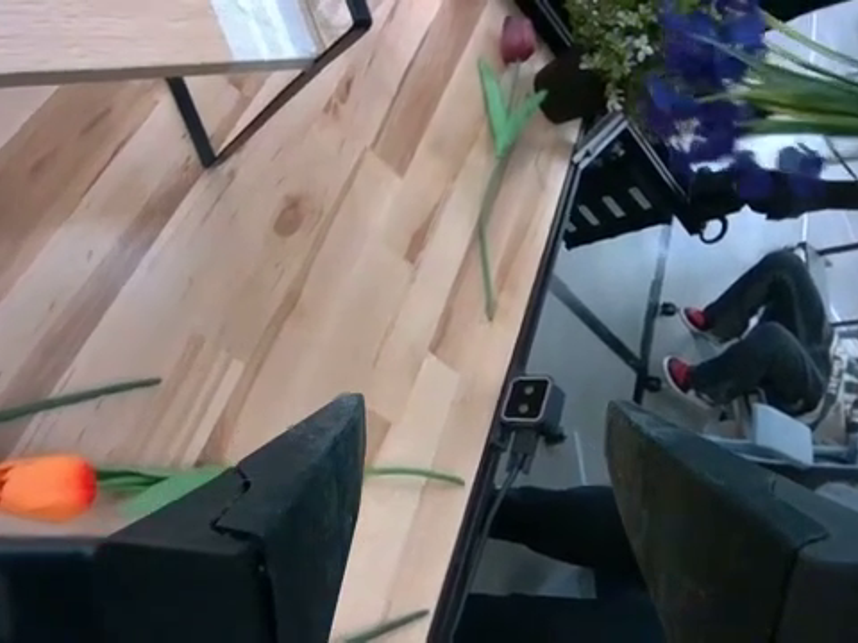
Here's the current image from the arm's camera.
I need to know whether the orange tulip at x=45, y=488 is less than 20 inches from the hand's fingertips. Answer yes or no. Yes.
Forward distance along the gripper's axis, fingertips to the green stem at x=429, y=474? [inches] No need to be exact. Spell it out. Twelve inches.
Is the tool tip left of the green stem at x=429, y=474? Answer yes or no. No.
